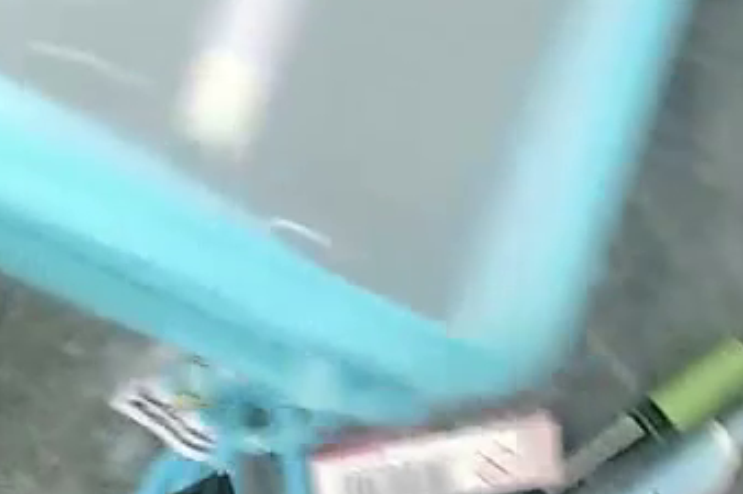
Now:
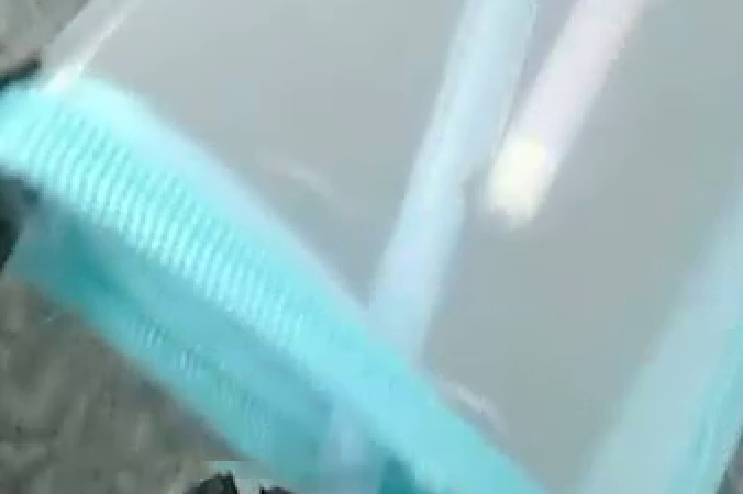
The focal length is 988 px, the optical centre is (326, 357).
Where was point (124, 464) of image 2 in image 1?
[67, 335]
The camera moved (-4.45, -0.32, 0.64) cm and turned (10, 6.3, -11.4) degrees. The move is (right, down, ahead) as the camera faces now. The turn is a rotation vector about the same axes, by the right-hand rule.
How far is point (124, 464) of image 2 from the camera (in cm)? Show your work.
Match in image 1: (67, 335)
Lens distortion: small
With the camera's turn undone = (67, 335) rotated by (-10, -6.3, 11.4) degrees = (-62, 445)
Shift in x = -62 - 124 = -186 px
Pixels from centre = -62 - 326 = -388 px
Depth = (focal length * move right - pixels from centre * move ahead) / shift = (988 * (-4.45) - (-388) * 0.64) / (-186) = (-4396.6 - (-248.32)) / (-186) = -4148.28 / (-186) = 22.3 cm
